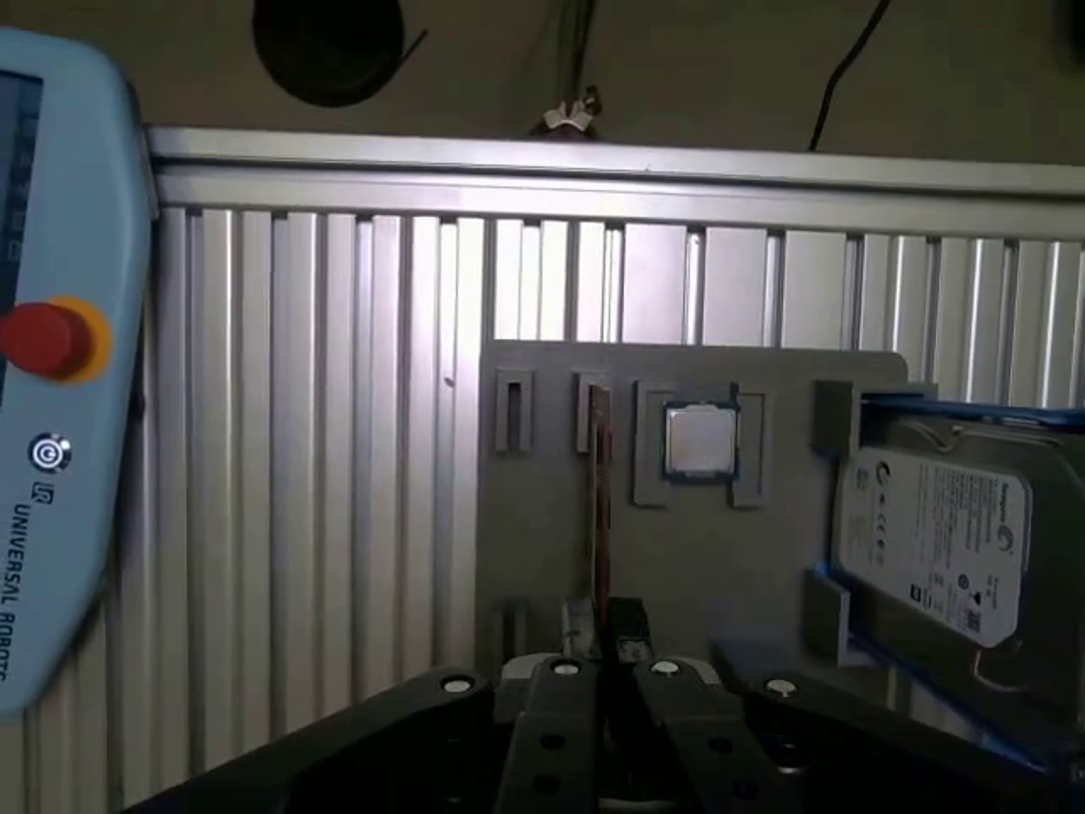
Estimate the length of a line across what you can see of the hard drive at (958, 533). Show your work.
Physical size ≈ 10.4 cm
Endpoints: (958, 406), (958, 702)
Size in the image = 702 - 406 = 296 px
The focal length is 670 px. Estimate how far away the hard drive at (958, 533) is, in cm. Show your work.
Depth = focal length × physical size / size in the image = 670 × 10.4 / 296 = 23.5 cm
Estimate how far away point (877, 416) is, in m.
0.285
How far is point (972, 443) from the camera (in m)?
0.228
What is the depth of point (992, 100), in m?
1.142
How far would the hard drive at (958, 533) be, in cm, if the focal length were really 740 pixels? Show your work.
Depth = focal length × physical size / size in the image = 740 × 10.4 / 296 = 26.0 cm
